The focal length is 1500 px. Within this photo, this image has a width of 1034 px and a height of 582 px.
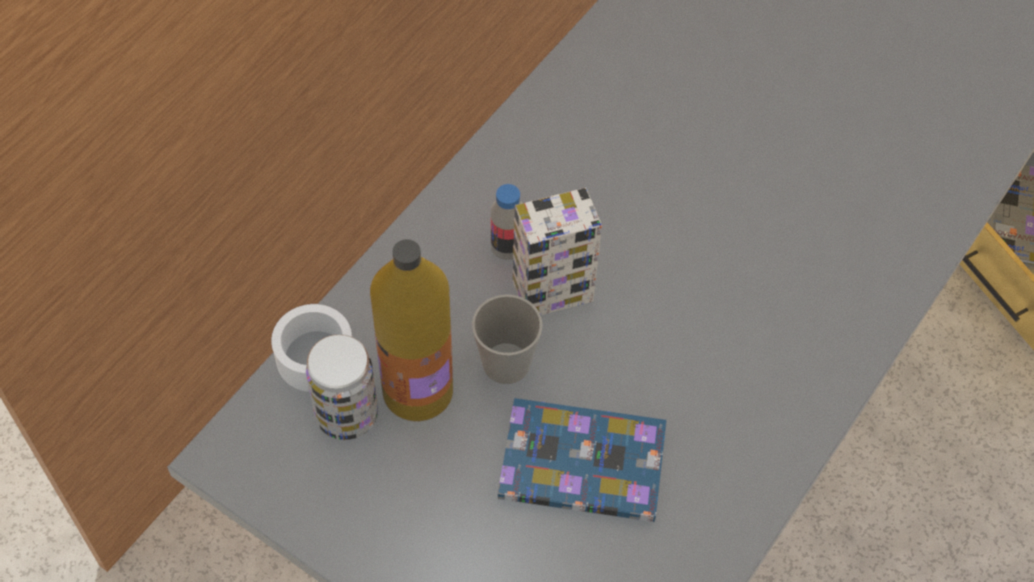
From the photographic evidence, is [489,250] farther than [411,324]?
Yes

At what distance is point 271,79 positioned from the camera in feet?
7.153

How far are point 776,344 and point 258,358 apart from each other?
107.8 cm

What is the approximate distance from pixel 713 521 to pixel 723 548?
0.114 feet

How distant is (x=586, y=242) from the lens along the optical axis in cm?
180.0

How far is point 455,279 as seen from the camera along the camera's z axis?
6.361 ft

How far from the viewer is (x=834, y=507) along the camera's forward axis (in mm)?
2653

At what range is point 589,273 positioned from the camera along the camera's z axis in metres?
1.862

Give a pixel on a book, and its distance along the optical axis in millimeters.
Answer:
(583,460), 1788 millimeters

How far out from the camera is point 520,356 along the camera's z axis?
1.785 meters

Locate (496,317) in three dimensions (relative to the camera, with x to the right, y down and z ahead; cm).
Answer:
(-2.5, 3.2, 184.0)

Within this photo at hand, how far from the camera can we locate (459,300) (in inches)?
75.67

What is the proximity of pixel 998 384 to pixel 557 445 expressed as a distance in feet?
4.289

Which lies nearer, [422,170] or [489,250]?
[489,250]

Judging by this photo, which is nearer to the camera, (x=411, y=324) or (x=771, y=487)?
(x=411, y=324)

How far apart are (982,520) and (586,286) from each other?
1.133 metres

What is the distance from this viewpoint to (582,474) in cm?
177.8

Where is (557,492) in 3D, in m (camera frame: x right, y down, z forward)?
(0.048, 0.238, 1.765)
